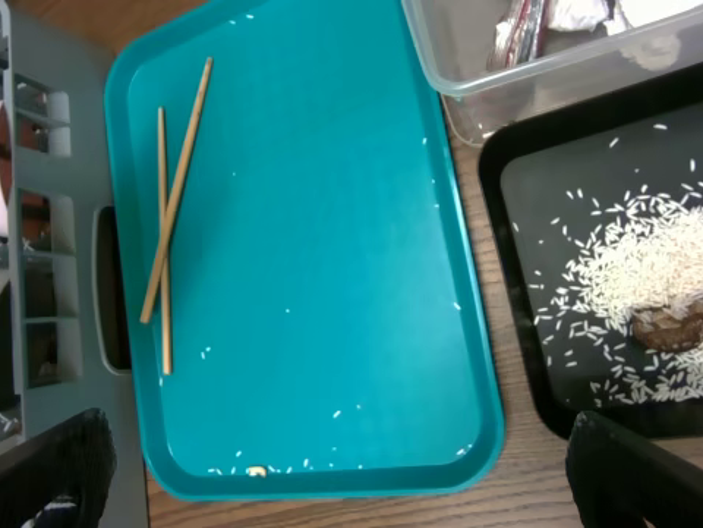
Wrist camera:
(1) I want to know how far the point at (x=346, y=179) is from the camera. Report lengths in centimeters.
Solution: 36.0
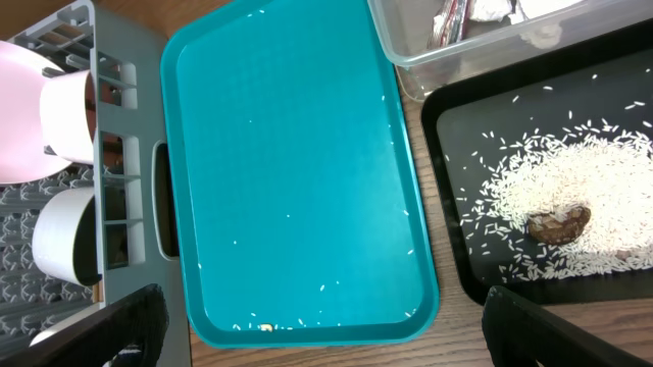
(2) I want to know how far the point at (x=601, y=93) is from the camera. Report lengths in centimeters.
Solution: 26.7
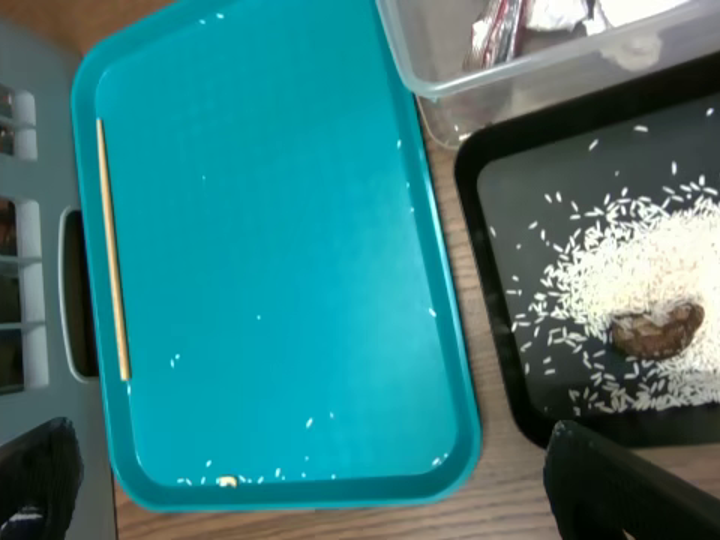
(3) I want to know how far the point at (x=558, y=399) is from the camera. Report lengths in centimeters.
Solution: 30.5
